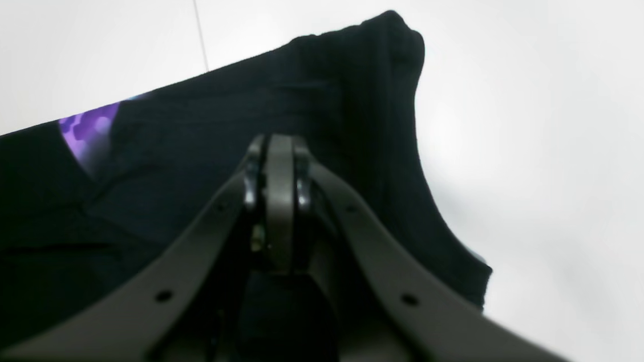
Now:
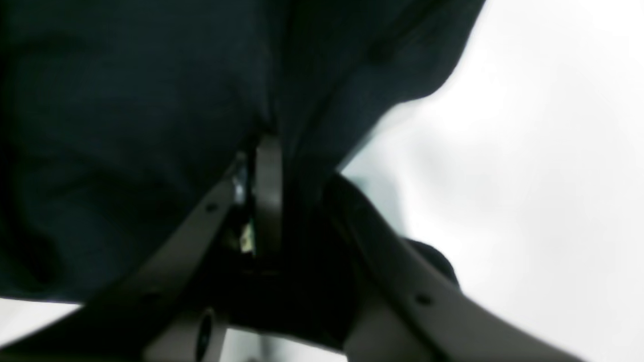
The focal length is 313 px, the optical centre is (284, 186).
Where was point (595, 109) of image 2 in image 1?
[517, 86]
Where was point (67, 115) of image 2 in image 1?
[131, 201]
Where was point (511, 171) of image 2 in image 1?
[469, 155]
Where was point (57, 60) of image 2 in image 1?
[123, 167]
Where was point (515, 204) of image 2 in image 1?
[486, 181]
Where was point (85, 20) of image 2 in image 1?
[137, 139]
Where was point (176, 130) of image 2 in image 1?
[200, 192]
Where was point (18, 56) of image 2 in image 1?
[101, 172]
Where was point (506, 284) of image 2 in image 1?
[515, 258]
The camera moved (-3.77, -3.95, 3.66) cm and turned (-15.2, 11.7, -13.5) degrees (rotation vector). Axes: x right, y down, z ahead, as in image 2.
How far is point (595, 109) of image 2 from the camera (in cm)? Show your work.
Same point in image 1: (517, 86)
Lens distortion: small
With the camera's turn undone = (517, 86) rotated by (15.2, -11.7, 13.5) degrees = (471, 56)
Parallax in x = 471 - 595 = -124 px
Pixels from centre = 471 - 284 = 187 px
Depth = (focal length · move right - pixels from centre · move ahead) / parallax = (313 · (-3.77) - 187 · 3.66) / (-124) = (-1180.01 - 684.42) / (-124) = -1864.43 / (-124) = 15.0 cm
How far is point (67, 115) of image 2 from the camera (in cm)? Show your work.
Same point in image 1: (131, 201)
Lens distortion: small
With the camera's turn undone = (131, 201) rotated by (15.2, -11.7, 13.5) degrees = (45, 62)
Parallax in y = 62 - 115 = -53 px
Pixels from centre = 62 - 186 = -124 px
Depth = (focal length · move down - pixels from centre · move ahead) / parallax = (313 · (-3.95) - (-124) · 3.66) / (-53) = (-1236.35 - (-453.84)) / (-53) = -782.51 / (-53) = 14.8 cm
